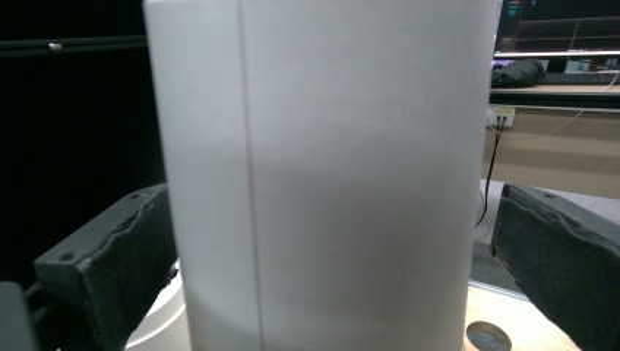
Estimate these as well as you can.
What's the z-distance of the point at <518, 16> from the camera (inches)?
About 56.5 inches.
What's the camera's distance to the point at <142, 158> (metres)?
About 1.199 metres.
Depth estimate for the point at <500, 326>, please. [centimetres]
About 40.9 centimetres.
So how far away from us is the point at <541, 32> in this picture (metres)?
About 1.427 metres.
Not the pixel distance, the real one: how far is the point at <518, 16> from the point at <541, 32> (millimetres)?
About 127 millimetres.
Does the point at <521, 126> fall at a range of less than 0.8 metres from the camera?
No.
